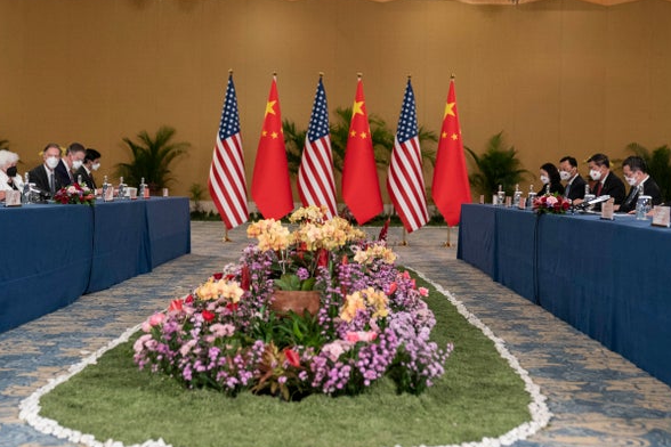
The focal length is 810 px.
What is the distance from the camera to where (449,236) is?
40.5 ft

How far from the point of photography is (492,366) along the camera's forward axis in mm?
4170

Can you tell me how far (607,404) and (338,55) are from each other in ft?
41.9

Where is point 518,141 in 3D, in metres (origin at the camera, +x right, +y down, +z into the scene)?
(3.53, -1.57, 15.62)

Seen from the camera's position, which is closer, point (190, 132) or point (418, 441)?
point (418, 441)

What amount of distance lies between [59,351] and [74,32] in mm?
12328

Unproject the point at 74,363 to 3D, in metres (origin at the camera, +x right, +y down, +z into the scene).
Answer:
(-1.36, 0.73, 4.23)

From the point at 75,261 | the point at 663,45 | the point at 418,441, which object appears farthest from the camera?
the point at 663,45

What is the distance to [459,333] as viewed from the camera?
512cm

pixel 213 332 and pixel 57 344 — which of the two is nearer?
pixel 213 332

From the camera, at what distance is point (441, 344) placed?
185 inches

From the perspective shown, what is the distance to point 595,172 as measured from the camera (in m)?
8.30

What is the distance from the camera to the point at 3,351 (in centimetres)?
449

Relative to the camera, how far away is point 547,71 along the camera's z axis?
15563 mm

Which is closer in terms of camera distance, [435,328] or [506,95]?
[435,328]

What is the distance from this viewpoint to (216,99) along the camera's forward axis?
1566 cm

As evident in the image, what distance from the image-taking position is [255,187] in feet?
37.5

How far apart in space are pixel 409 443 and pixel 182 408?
939 mm

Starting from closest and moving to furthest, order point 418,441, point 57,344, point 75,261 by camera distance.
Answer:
point 418,441 < point 57,344 < point 75,261

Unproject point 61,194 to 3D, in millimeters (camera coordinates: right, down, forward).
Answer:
(-2167, -230, 6384)

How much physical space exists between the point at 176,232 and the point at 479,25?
26.9 feet

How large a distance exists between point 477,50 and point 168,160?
6302 mm

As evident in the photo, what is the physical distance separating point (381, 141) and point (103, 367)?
11455 millimetres
